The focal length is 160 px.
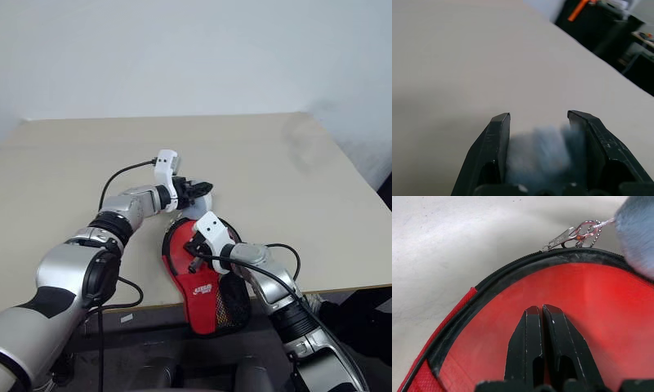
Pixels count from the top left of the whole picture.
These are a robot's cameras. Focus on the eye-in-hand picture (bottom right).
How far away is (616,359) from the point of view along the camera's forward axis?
8.9 cm

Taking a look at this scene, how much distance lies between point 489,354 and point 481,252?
4.08 inches

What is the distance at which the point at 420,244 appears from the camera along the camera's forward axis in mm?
168

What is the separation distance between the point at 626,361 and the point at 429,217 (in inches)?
9.34

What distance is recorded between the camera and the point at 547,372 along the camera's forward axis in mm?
69

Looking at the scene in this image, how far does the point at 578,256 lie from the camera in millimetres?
124

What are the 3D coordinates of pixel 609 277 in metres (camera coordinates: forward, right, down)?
(0.114, 0.063, -0.012)

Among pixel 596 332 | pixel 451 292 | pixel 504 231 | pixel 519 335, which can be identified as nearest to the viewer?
pixel 519 335

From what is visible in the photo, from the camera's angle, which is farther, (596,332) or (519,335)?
(596,332)

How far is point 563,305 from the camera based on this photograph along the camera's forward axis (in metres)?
0.10

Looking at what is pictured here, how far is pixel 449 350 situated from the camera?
0.09 meters

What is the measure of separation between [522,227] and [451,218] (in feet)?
0.28

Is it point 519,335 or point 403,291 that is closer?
point 519,335

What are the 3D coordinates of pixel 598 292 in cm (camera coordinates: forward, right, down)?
(10.9, 5.2, -0.1)

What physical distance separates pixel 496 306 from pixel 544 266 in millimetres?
47

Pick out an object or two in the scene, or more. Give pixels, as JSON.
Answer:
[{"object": "silver clasp", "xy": [565, 236]}]

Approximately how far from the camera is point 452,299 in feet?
0.43

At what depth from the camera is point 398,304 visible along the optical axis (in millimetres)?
128
